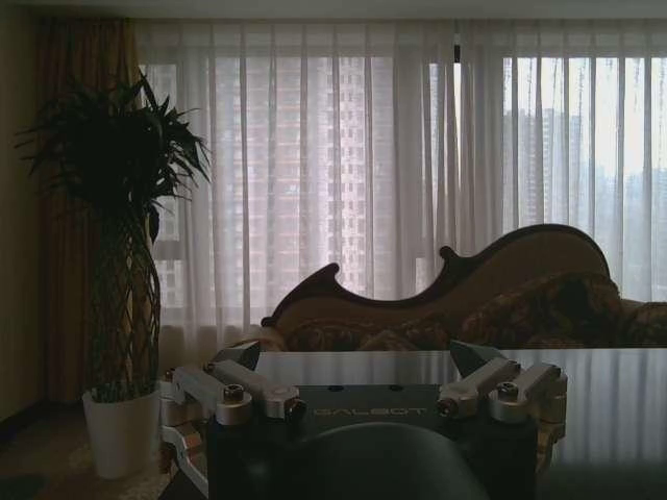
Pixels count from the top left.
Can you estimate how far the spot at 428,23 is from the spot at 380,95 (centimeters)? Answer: about 52.9cm
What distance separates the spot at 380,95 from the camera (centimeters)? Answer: about 250.9cm
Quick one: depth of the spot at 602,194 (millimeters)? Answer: about 2565mm
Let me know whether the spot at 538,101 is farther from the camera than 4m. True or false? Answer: false
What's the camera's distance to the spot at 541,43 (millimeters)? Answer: about 2544mm
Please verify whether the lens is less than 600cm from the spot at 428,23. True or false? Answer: true
